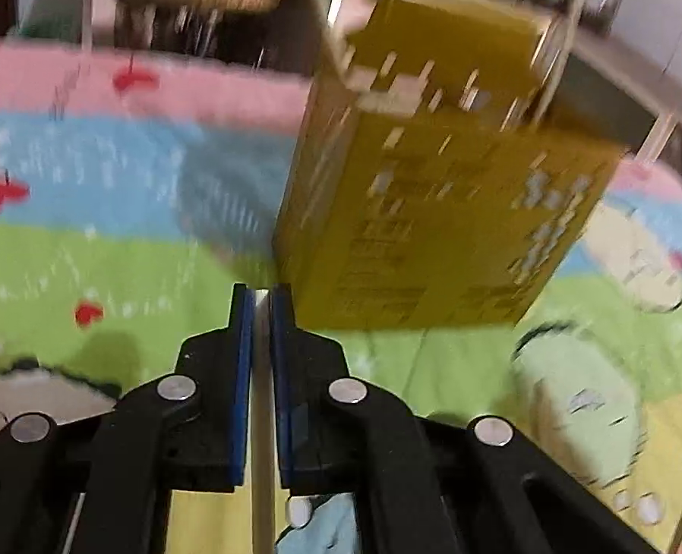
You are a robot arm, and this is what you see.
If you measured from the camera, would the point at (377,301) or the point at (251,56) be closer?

point at (377,301)

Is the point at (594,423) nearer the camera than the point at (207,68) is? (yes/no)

Yes

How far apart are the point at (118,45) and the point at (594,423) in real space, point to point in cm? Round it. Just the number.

158

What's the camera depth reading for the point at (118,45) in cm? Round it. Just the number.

126

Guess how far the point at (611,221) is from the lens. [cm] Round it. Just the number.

40

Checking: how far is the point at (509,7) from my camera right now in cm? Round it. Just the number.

22

